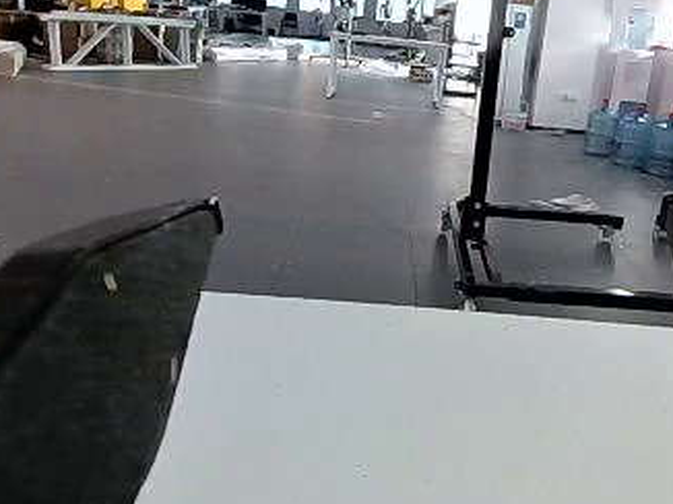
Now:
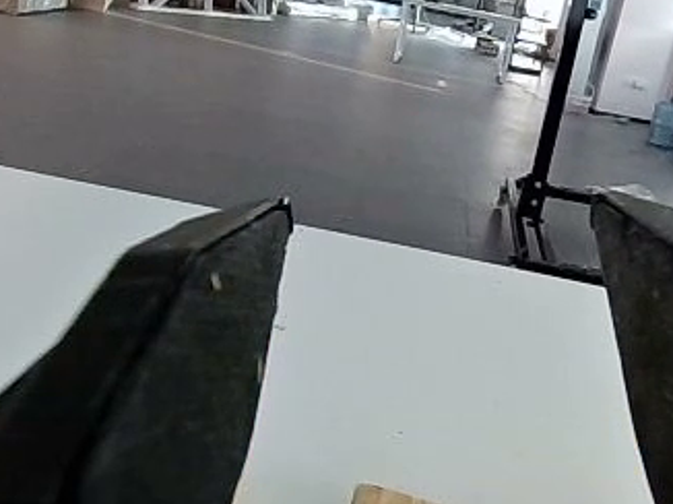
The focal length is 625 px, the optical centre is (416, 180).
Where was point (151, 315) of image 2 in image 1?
on the gripper
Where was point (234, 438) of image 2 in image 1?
on the gripper
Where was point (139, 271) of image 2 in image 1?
on the gripper
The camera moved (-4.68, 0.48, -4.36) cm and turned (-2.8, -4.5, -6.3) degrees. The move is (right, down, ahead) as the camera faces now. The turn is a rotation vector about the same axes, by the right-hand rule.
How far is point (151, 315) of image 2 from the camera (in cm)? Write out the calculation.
In image 1: it moves with the camera, so can't triangulate
Depth ≈ 6.2 cm
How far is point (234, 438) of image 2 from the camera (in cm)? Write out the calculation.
In image 1: it moves with the camera, so can't triangulate
Depth ≈ 7.7 cm
